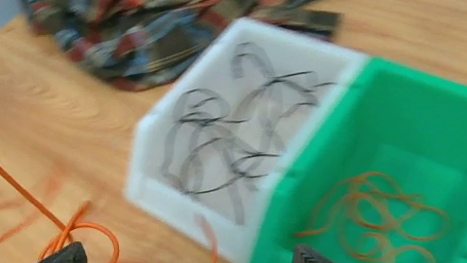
* **est. distance the plaid cloth at (133, 9) to the white bin at (225, 133):** 0.227 m
* **distant one of the white bin, the plaid cloth:** the plaid cloth
* **real length of the white bin:** 0.185 m
